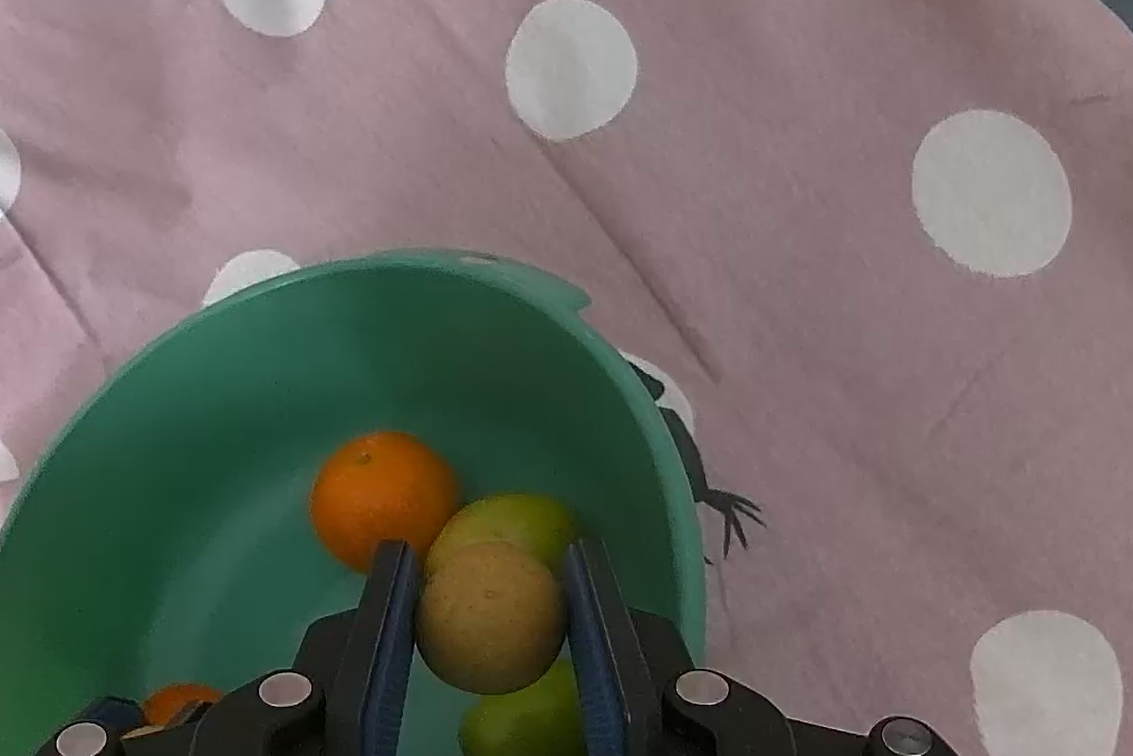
Question: Pulled directly away from the camera, would the green fruit seen at [530, 522] lead the way ahead of the yellow fruit seen at [493, 606]?
Answer: Yes

Question: Should the photographer's focus distance for the green fruit seen at [530, 522] be set farther or nearer compared with that for the yellow fruit seen at [493, 606]?
Answer: Farther

